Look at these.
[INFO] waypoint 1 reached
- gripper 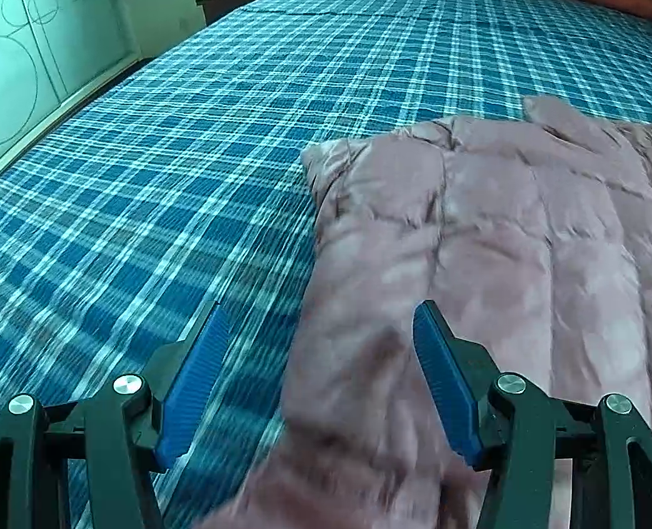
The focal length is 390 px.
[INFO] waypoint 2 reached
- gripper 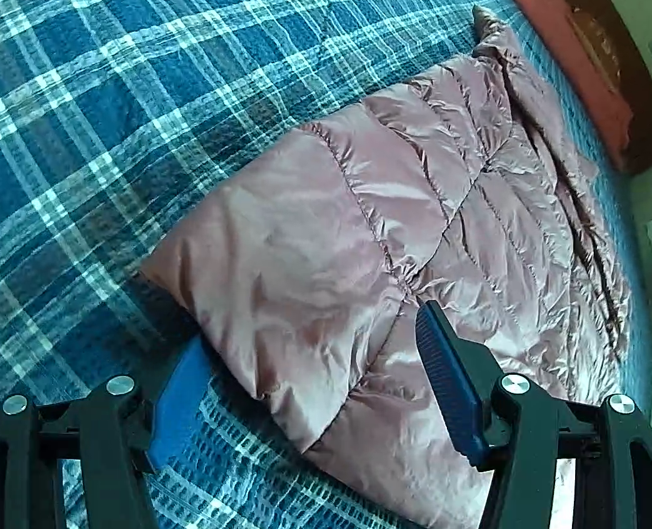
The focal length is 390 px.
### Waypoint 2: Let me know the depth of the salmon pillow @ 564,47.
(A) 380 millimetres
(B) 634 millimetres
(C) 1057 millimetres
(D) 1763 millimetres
C

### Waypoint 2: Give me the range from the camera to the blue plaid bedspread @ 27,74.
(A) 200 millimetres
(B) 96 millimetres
B

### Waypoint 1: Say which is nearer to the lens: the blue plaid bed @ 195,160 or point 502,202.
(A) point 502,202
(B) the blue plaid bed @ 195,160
A

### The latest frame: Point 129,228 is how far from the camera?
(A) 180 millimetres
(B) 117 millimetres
B

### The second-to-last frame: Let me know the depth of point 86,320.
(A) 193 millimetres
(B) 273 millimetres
A

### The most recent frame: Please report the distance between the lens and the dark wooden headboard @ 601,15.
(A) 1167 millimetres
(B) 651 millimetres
A

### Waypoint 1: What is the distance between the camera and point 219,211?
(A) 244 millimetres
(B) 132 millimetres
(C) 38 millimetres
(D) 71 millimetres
A

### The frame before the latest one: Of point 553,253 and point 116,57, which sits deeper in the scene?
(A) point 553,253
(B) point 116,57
B

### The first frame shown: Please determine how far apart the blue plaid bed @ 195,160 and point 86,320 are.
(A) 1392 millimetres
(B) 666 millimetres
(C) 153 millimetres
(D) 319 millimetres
C

